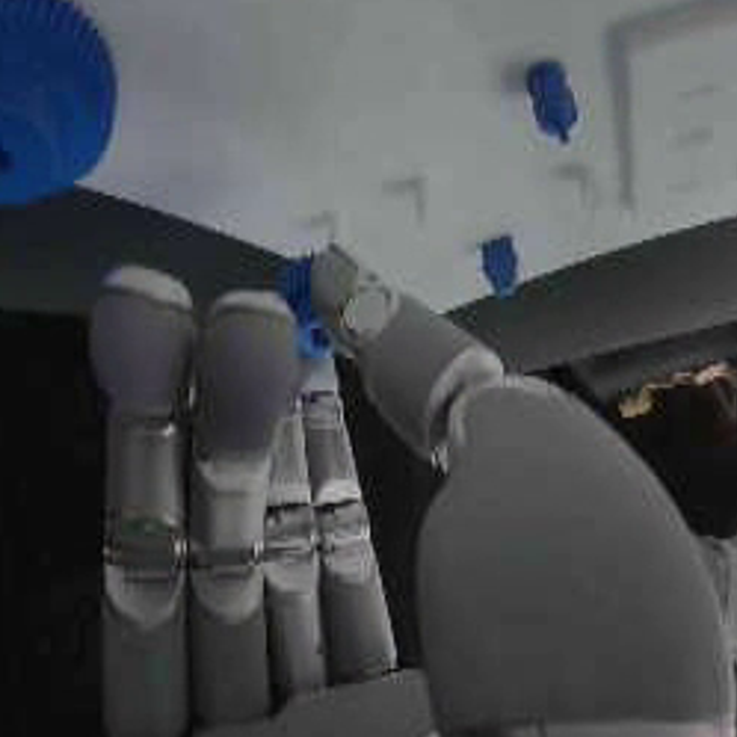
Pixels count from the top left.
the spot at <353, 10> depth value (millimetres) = 90
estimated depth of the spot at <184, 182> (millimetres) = 134
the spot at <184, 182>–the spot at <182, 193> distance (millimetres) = 6
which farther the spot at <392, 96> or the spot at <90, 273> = spot at <90, 273>
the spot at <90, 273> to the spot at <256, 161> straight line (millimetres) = 117
